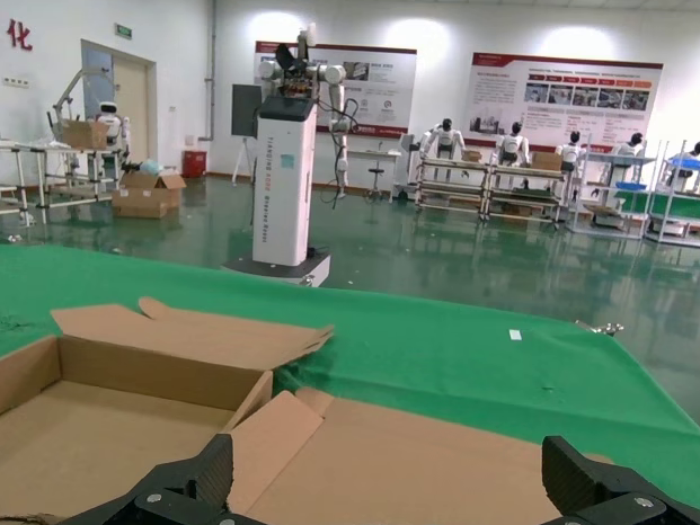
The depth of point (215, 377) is 46.2 centimeters.
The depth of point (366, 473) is 37.5 centimeters.
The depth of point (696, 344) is 275.0 centimeters.
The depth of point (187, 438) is 41.4 centimeters.
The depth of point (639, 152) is 571.4 centimeters.
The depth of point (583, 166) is 574.7 centimeters.
